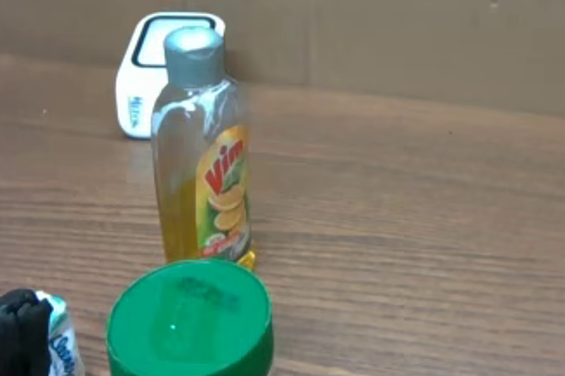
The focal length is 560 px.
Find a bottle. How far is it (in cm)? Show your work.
Position in the image: (200, 116)
Opposite edges: (153, 153), (246, 146)
Apparent size = sqrt((246 - 153)^2 + (153 - 146)^2) = 93 px
True size: about 5.1 cm
Depth = focal length * true size / apparent size = 560 * 5.1 / 93 = 30.7 cm
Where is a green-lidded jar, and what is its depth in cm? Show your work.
Position in the image: (188, 337)
Opposite edges: (108, 344), (272, 344)
Apparent size = 272 - 108 = 164 px
True size: about 6.2 cm
Depth = focal length * true size / apparent size = 560 * 6.2 / 164 = 21.2 cm
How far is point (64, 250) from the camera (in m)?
0.384
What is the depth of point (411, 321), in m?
0.335
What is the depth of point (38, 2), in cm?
70.2
